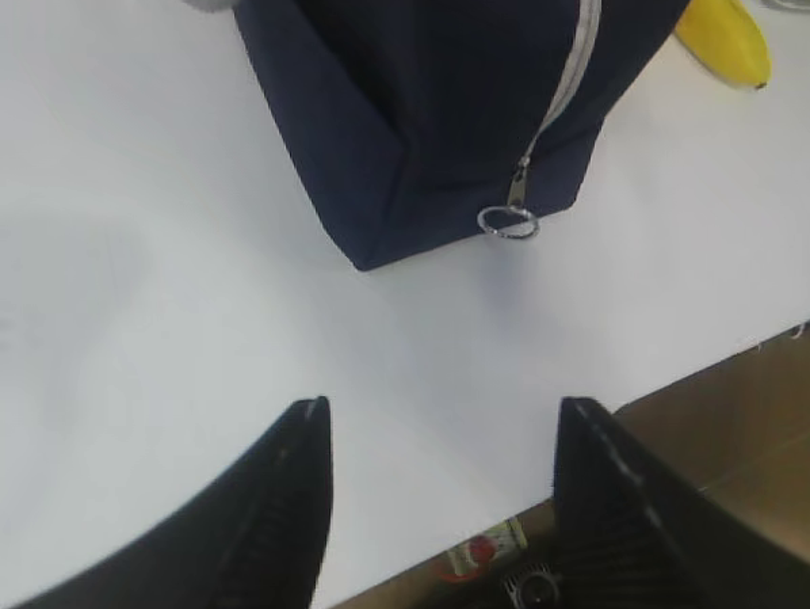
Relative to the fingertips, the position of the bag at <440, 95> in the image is higher.
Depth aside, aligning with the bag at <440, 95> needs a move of 0.00 m left and 0.05 m up.
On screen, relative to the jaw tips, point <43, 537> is lower.
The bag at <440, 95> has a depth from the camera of 0.23 m.
